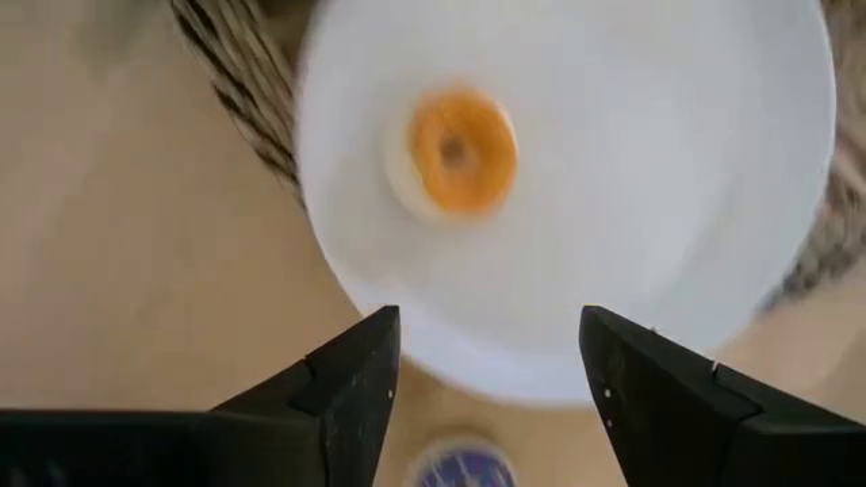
Operator: Would the part of the white plate at <666, 95> be in the half of this photo touching the neighbouring image if the neighbour went on the right?
Robot: Yes
Operator: After a pan to centre the white plate at <666, 95> that stops halfway, on which side of centre does the white plate at <666, 95> remain, left or right?
Robot: Right
